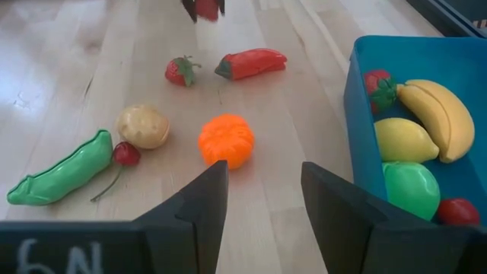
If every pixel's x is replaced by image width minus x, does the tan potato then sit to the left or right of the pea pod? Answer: left
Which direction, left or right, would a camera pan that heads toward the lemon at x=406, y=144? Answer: right
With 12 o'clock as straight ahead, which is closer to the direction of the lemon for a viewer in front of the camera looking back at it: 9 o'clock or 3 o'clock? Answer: 9 o'clock
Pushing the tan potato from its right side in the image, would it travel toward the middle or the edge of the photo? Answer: the edge
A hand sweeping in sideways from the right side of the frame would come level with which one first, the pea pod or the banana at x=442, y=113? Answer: the banana
